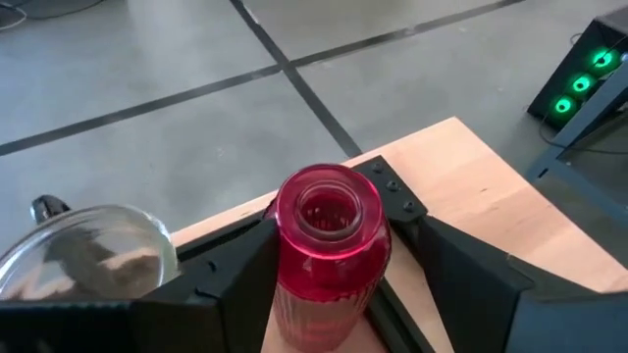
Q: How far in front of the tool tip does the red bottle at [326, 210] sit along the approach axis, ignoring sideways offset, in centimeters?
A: 0.9
